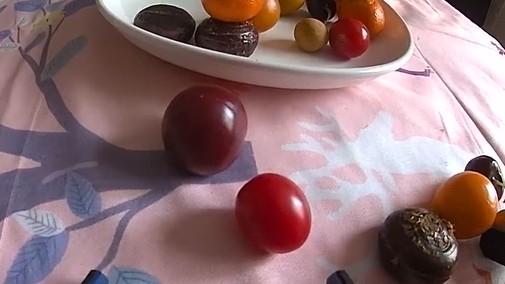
Query: If this image loads line by line from the bottom up, which of the dark plum or the red tomato at [273, 213] appears on screen first?
A: the dark plum B: the red tomato
Result: B
Query: Discarding the one that sits lower in the picture, which of the red tomato at [273, 213] or the dark plum is kept?
A: the red tomato B: the dark plum
Result: B
